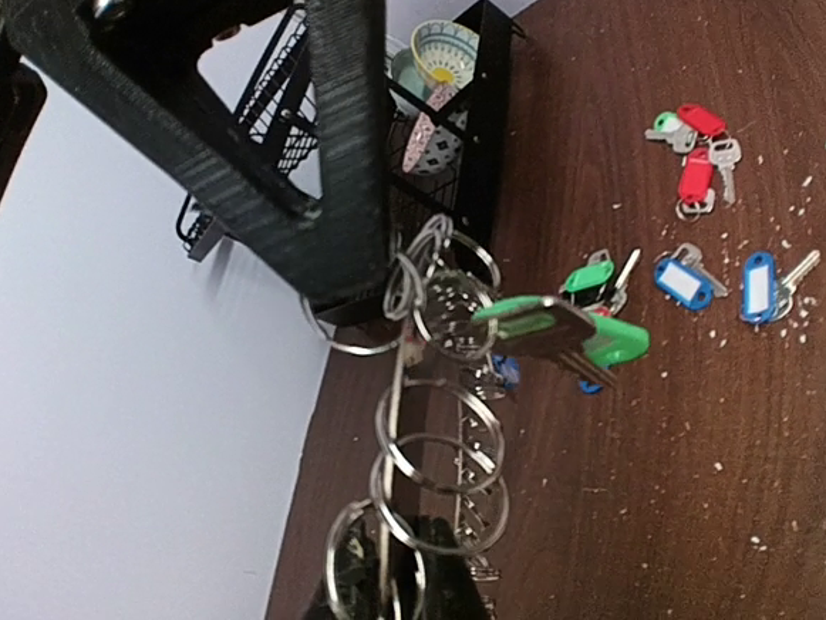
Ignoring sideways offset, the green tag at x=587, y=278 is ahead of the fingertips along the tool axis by 262 mm.
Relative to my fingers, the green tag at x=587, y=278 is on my right.
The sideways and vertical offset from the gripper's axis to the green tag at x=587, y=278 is 146 mm to the right and 50 mm down.
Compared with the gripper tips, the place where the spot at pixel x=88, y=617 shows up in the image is lower.
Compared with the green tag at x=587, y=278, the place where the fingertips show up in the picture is lower.
